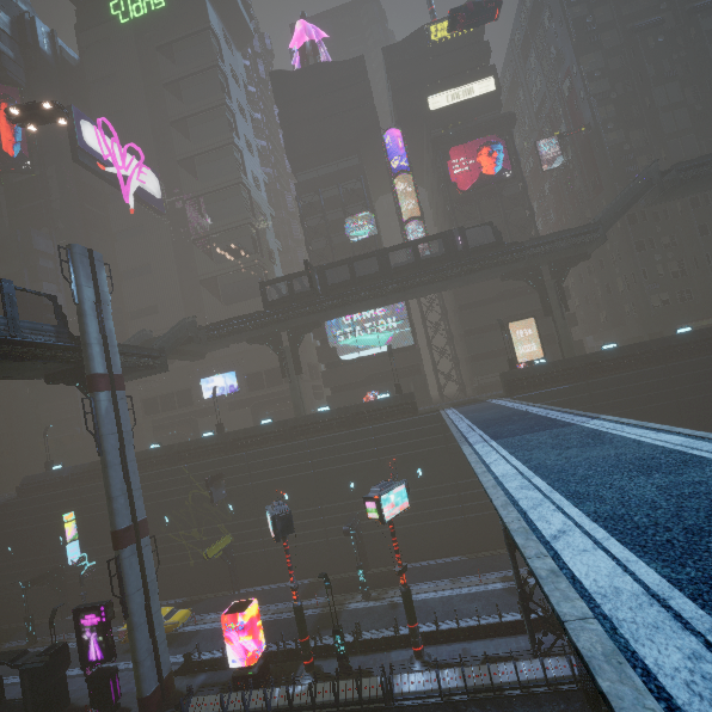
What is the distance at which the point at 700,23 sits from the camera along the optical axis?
39.9 m

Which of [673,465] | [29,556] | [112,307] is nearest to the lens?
[673,465]

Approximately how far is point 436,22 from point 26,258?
62.7 m

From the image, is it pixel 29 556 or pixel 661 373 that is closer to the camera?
pixel 661 373

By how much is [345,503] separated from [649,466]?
29.1m

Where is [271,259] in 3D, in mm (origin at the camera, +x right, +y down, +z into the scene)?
(-12907, -14691, 59503)

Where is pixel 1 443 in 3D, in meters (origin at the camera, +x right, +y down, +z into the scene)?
(-52.48, 13.11, 57.35)

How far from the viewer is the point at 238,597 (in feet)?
107

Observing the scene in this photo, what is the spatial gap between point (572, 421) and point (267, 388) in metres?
42.6

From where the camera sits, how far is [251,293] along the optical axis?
5338 centimetres

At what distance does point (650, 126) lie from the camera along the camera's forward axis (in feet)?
136

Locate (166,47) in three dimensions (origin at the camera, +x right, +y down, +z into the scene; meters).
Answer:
(-28.01, -45.66, 58.59)

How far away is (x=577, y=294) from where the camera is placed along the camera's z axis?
50544 millimetres

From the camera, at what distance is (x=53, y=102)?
32361 mm

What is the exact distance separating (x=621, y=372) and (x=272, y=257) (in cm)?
4863

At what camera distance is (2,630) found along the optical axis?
3712cm

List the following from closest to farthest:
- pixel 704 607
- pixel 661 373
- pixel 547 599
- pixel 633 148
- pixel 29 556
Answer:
pixel 704 607 < pixel 547 599 < pixel 661 373 < pixel 29 556 < pixel 633 148

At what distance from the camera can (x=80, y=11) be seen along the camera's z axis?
6123 cm

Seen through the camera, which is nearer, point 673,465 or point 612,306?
point 673,465

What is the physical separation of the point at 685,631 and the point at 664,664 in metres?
0.43

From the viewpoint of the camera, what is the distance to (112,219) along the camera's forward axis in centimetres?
5747

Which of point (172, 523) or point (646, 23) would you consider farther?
point (646, 23)

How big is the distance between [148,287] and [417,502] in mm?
47563
